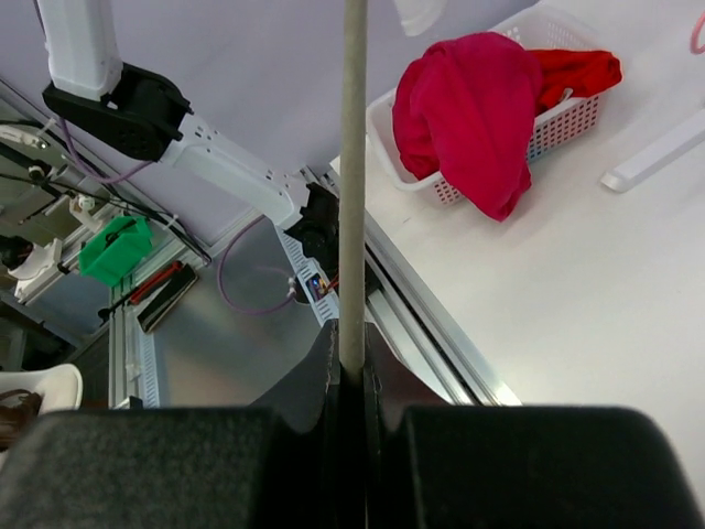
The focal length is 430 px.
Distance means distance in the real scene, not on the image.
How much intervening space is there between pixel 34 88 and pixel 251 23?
1.174 feet

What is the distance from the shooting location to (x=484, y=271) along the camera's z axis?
23.93 inches

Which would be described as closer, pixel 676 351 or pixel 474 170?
pixel 676 351

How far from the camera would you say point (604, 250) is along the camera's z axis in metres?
0.540

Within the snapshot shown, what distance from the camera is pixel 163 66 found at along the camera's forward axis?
735 millimetres

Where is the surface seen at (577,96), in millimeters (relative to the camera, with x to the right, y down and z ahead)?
(283, -221, 548)

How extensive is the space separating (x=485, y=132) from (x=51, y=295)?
2.682m

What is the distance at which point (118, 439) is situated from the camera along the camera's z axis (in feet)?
0.106

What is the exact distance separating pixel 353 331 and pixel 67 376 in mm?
1942

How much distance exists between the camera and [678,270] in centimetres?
48.7

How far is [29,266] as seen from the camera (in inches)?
49.01

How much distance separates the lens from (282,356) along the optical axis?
0.704 meters

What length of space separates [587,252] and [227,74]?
0.670m

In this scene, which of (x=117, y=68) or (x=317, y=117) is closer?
(x=117, y=68)

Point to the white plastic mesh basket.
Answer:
(573, 108)

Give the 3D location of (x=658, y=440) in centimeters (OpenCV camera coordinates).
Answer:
(2.3, 1.3, 3.2)

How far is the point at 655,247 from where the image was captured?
513 millimetres

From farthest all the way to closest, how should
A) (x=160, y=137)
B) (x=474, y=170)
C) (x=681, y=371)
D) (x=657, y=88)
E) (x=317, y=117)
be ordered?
(x=317, y=117) > (x=657, y=88) > (x=474, y=170) > (x=160, y=137) > (x=681, y=371)
